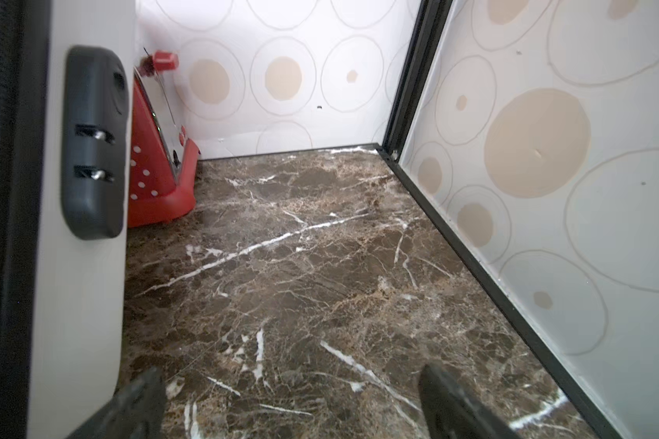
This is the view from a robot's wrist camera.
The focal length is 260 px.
The black side handle at (97, 92) appears at a camera distance of 109mm.
With respect to the gripper tips, the lateral displacement of the black side handle at (97, 92) is 82mm to the left.
The gripper's vertical error to the black side handle at (97, 92), expressed in its own frame, is 87mm up.
